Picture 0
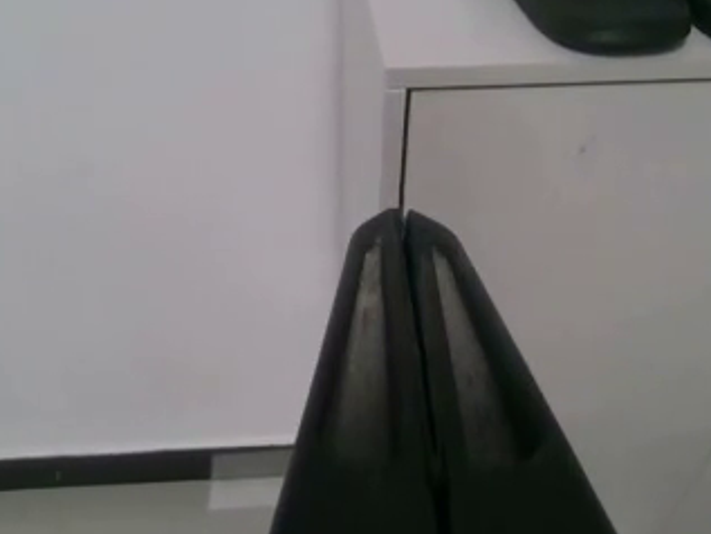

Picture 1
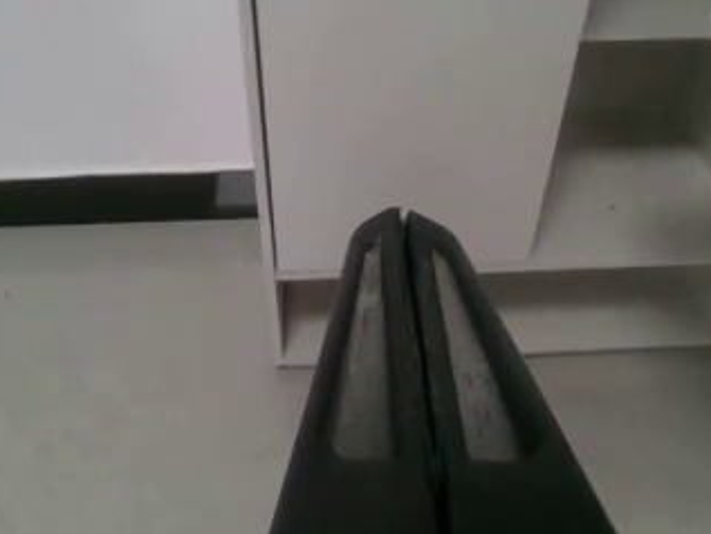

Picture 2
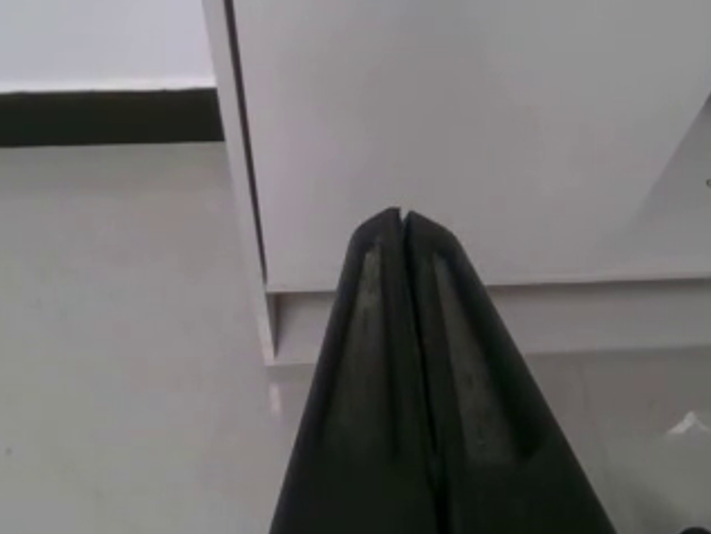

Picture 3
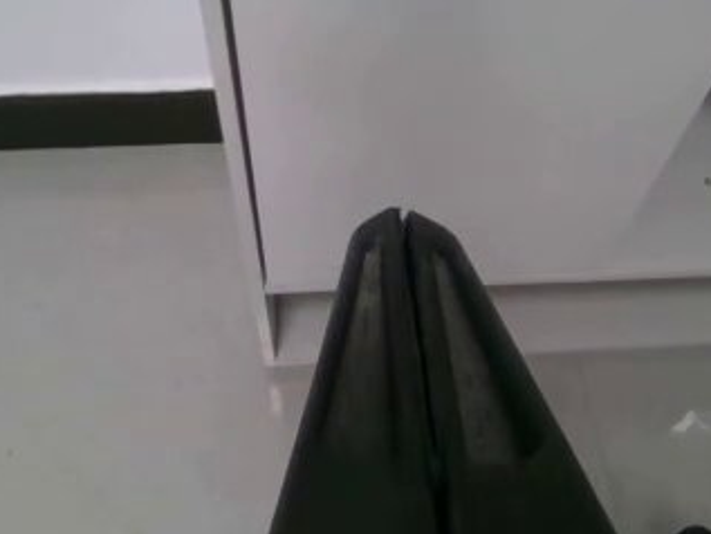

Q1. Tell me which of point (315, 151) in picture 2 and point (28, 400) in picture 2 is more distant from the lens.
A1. point (28, 400) in picture 2

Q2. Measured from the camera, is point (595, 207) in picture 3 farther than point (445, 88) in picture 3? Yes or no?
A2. yes

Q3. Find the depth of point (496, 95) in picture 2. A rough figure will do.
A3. roughly 15 inches

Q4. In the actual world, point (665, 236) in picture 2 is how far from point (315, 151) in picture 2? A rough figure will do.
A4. roughly 12 inches

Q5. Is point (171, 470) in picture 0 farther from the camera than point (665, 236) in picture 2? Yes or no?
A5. yes

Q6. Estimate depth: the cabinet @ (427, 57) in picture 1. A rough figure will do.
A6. roughly 23 inches

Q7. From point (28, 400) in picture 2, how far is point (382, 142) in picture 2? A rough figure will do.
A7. roughly 17 inches

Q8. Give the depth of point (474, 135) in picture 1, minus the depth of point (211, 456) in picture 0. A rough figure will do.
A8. -15 inches

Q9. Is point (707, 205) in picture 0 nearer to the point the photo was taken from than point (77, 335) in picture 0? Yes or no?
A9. yes

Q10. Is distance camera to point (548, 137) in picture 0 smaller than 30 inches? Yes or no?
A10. yes

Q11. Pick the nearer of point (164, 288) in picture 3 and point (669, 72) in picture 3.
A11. point (669, 72) in picture 3

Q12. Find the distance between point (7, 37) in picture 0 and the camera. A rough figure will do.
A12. roughly 24 inches

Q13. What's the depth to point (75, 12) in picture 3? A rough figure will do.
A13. roughly 26 inches

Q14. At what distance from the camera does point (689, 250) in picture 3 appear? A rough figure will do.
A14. roughly 23 inches

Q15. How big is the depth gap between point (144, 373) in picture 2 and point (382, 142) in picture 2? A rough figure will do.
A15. roughly 10 inches

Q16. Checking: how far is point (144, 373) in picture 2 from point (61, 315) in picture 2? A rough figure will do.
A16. roughly 4 inches

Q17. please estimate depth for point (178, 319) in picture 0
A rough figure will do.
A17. roughly 33 inches

